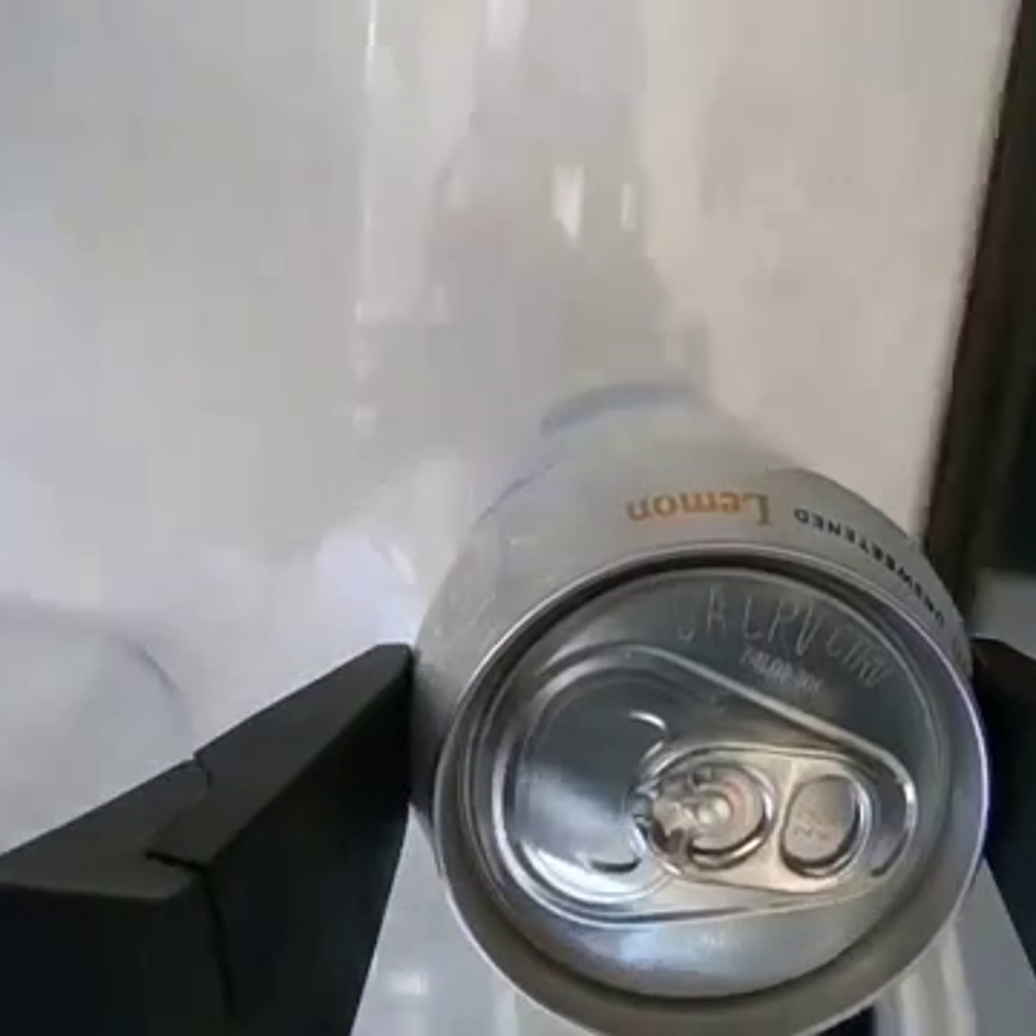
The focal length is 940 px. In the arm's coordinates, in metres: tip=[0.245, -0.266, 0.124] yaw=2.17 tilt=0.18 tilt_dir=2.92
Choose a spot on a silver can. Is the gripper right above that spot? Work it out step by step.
Silver can: pixel (692, 778)
Going straight down, the gripper lands at: (700, 688)
Offset right in the image ≈ -0.005 m
Offset up in the image ≈ 0.000 m
Image right, in the arm's axes = (cos(yaw), sin(yaw)) = (cos(2.17), sin(2.17)) = (-0.564, 0.826)
Image up, in the arm's axes = (-sin(yaw), cos(yaw)) = (-0.826, -0.564)
Move = offset right × image right + offset up × image up = -0.005 × (-0.564, 0.826) + 0.000 × (-0.826, -0.564) = (0.003, -0.004) m
New position = tip + move = (0.245, -0.266) + (0.003, -0.004) = (0.248, -0.270) m
Length of the move = √(0.003² + (-0.004)²) = 0.005 m
Lined up (within 0.02 m)? 0.005 < 0.02, so yes
